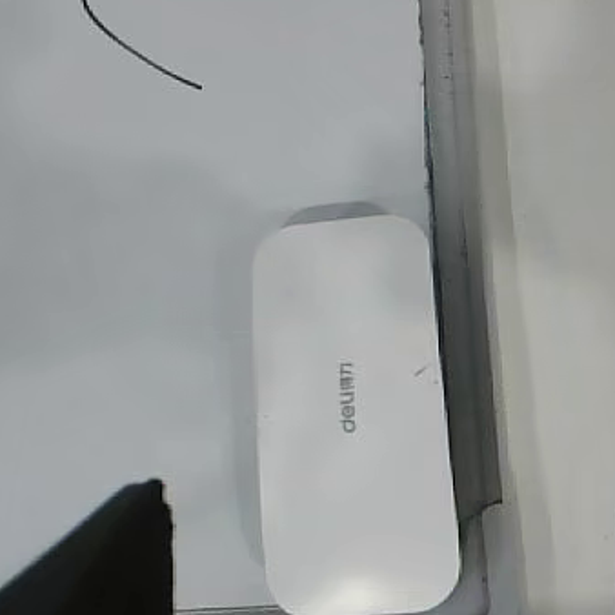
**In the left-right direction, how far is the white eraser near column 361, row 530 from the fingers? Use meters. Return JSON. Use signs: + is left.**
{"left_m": 0.007}

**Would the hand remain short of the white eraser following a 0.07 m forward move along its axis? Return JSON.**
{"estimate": true}

